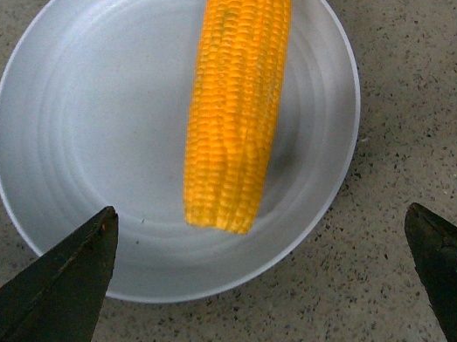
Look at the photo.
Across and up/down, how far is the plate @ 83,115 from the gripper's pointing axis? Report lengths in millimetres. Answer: left by 109mm, down by 36mm
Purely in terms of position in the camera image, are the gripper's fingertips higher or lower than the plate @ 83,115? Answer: lower
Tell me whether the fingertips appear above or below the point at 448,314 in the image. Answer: above
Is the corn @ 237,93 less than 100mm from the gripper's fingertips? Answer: yes
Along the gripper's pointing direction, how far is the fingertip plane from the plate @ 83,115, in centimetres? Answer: 13.5cm
